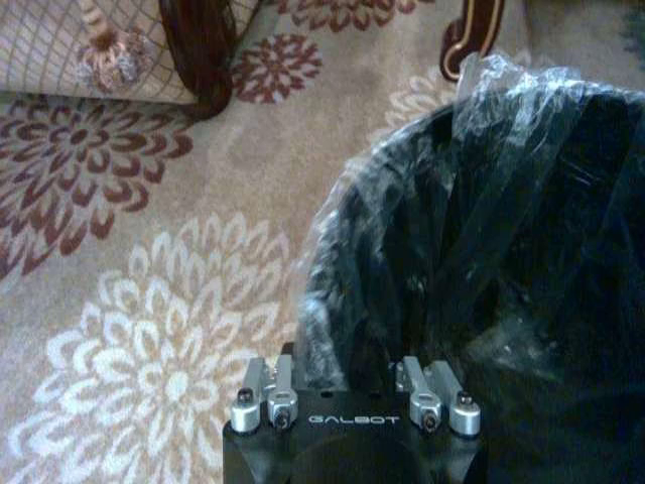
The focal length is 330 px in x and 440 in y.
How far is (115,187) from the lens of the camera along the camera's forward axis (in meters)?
0.619

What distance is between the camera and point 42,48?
0.606m

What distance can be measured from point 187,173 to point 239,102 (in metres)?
0.169

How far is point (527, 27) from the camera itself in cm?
67.1

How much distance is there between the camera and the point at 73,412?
0.418 meters

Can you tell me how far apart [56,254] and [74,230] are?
4.1 cm

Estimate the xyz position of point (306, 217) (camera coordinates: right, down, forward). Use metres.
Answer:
(-0.033, -0.030, 0.523)

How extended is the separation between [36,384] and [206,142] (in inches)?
15.37

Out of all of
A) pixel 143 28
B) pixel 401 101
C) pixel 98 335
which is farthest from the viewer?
pixel 401 101

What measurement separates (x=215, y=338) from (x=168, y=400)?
3.08 inches

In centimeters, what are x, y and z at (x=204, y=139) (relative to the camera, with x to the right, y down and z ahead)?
(-24.6, -15.4, 65.1)

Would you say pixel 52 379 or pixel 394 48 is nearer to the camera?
pixel 52 379

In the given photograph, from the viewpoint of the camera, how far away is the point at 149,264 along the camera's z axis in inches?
20.44

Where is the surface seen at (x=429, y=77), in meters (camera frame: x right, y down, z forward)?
(0.202, -0.245, 0.646)

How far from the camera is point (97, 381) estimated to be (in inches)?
17.12

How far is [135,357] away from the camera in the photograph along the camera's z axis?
44.5cm

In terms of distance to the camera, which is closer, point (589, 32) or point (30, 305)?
point (30, 305)

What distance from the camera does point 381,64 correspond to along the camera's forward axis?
2.252 ft

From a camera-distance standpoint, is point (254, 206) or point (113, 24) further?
point (254, 206)

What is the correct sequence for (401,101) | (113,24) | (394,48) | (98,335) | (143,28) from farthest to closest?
1. (394,48)
2. (401,101)
3. (143,28)
4. (98,335)
5. (113,24)

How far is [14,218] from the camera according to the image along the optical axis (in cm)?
61.5

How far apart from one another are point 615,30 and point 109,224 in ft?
3.221

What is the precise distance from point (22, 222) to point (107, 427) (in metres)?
0.409
